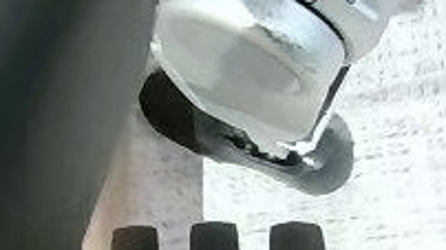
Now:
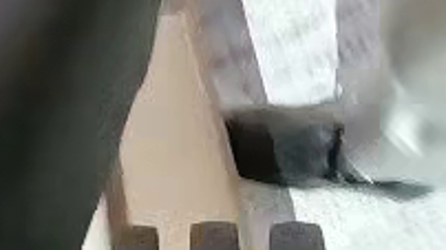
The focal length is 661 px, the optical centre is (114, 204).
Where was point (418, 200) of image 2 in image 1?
[324, 189]
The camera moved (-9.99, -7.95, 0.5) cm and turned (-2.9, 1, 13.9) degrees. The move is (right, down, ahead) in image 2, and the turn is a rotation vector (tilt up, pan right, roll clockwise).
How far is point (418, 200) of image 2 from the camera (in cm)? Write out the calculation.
In image 1: (324, 189)
Lens distortion: small
Without the rotation = (324, 189) rotated by (2.9, -1, -13.9) degrees = (299, 107)
Disparity in x = 299 - 418 = -119 px
Pixels from centre = 299 - 114 = 185 px
Depth = (focal length * move right - pixels from centre * move ahead) / disparity = (661 * (-9.99) - 185 * 0.5) / (-119) = (-6603.39 - 92.5) / (-119) = -6695.89 / (-119) = 56.3 cm
